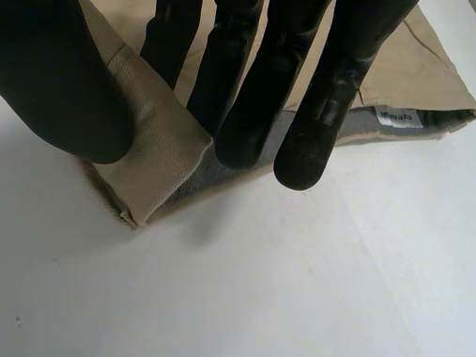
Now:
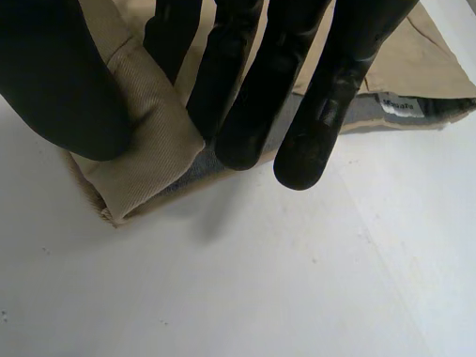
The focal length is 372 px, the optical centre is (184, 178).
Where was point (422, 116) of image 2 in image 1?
[420, 126]
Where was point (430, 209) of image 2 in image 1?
[426, 219]
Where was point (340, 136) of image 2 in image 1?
[336, 146]
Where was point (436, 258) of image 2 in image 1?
[430, 267]
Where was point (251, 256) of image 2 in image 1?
[248, 266]
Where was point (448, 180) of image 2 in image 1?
[445, 190]
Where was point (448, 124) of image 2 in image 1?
[447, 134]
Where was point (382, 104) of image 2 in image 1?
[379, 117]
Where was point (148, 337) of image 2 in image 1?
[150, 342]
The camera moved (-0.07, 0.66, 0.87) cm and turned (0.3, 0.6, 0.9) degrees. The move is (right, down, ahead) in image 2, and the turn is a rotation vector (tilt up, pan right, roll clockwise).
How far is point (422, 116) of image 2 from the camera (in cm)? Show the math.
In image 1: (420, 126)
Lens distortion: small
Corrected for the turn = (420, 126) rotated by (-0.3, -0.6, -0.9) degrees = (414, 125)
Shift in y = 125 - 116 = 9 px, too small to triangulate
Depth by eye ≈ 29.4 cm
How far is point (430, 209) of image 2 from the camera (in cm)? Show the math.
In image 1: (426, 219)
Lens distortion: small
Corrected for the turn = (426, 219) rotated by (-0.3, -0.6, -0.9) degrees = (421, 217)
Shift in x = 421 - 430 = -9 px, too small to triangulate
Depth by eye ≈ 26.0 cm
